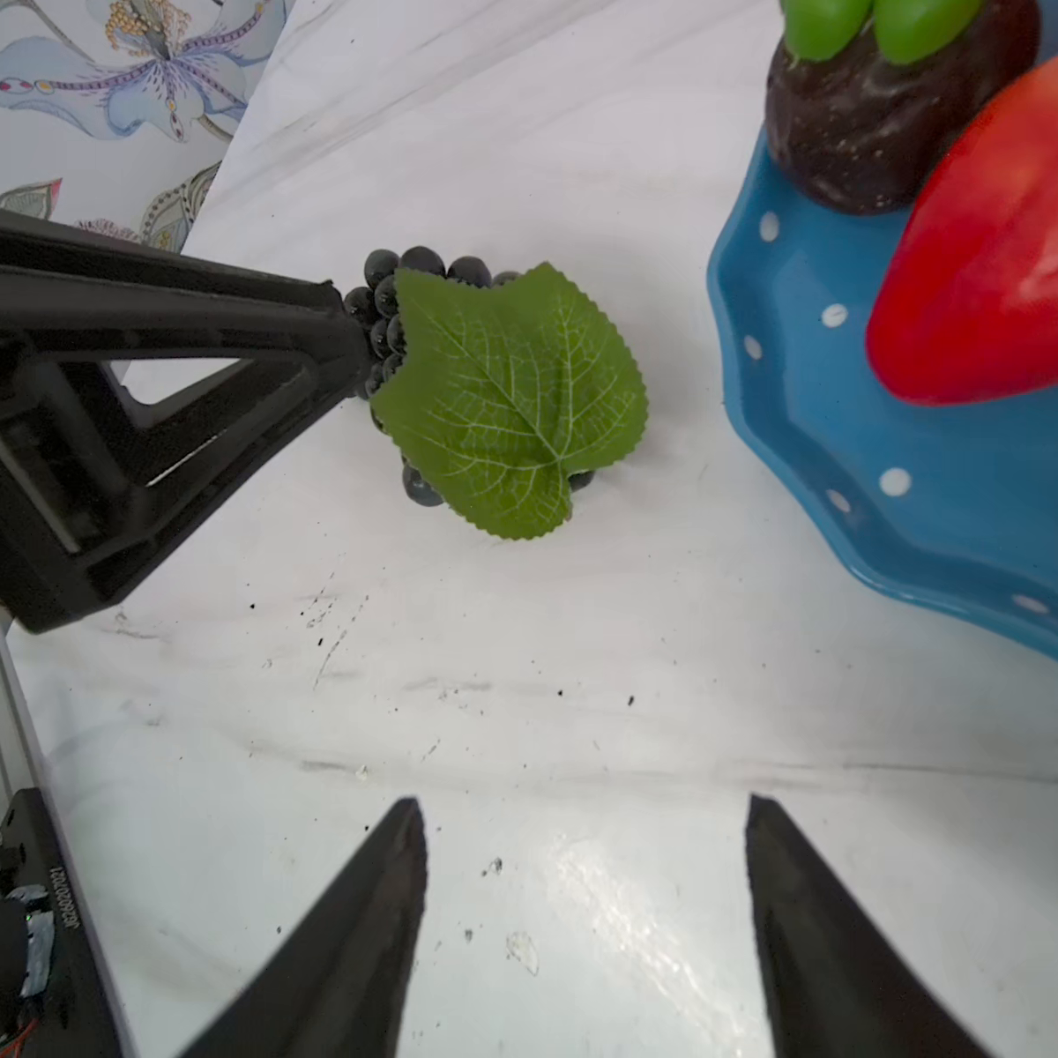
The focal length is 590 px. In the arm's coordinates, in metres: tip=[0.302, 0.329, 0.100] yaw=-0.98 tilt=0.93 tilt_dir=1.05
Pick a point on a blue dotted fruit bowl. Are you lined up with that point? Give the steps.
Blue dotted fruit bowl: pixel (1017, 512)
Spot straight below the gripper: (747, 798)
Error right in the image: about 0.074 m
Error up in the image: about 0.062 m
Image right, in the arm's axes = (cos(yaw), sin(yaw)) = (cos(-0.98), sin(-0.98)) = (0.557, -0.830)
Image up, in the arm's axes = (-sin(yaw), cos(yaw)) = (0.830, 0.557)
Move = error right * image right + error up * image up = 0.074 * (0.557, -0.830) + 0.062 * (0.830, 0.557) = (0.093, -0.027) m
Goal = tip + move = (0.302, 0.329) + (0.093, -0.027) = (0.395, 0.302) m
Length of the move = sqrt(0.093^2 + (-0.027)^2) = 0.097 m
Lined up (within 0.02 m)? 0.097 >= 0.02, so no
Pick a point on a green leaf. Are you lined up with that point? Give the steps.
Green leaf: pixel (511, 406)
Spot straight below the gripper: (747, 798)
Error right in the image: about -0.030 m
Error up in the image: about 0.088 m
Image right, in the arm's axes = (cos(yaw), sin(yaw)) = (cos(-0.98), sin(-0.98)) = (0.557, -0.830)
Image up, in the arm's axes = (-sin(yaw), cos(yaw)) = (0.830, 0.557)
Move = error right * image right + error up * image up = -0.030 * (0.557, -0.830) + 0.088 * (0.830, 0.557) = (0.056, 0.074) m
Goal = tip + move = (0.302, 0.329) + (0.056, 0.074) = (0.358, 0.403) m
Length of the move = sqrt(0.056^2 + 0.074^2) = 0.093 m
Lined up (within 0.02 m)? 0.093 >= 0.02, so no
